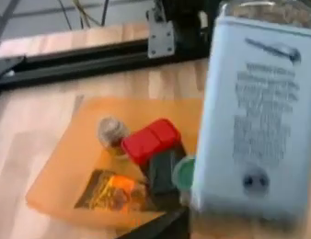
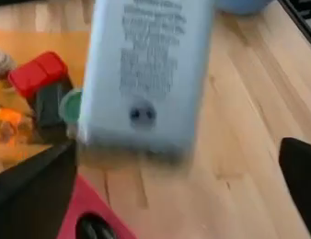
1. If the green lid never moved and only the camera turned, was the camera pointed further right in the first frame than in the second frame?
No.
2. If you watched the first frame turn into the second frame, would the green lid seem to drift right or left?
Left.
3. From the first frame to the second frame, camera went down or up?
Down.
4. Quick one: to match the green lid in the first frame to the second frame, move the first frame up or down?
Up.
